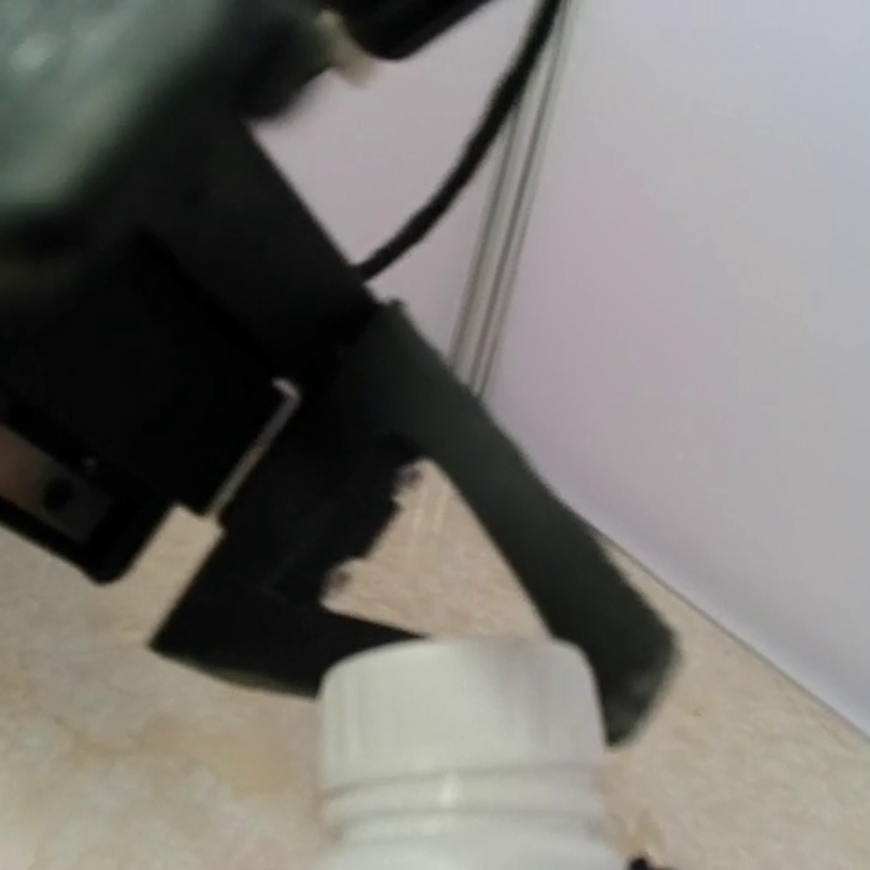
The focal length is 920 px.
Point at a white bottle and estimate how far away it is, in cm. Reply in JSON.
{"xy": [466, 744], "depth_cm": 8.0}
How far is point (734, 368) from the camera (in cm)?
68.1
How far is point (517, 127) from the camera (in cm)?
81.4
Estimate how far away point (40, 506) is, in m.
0.141
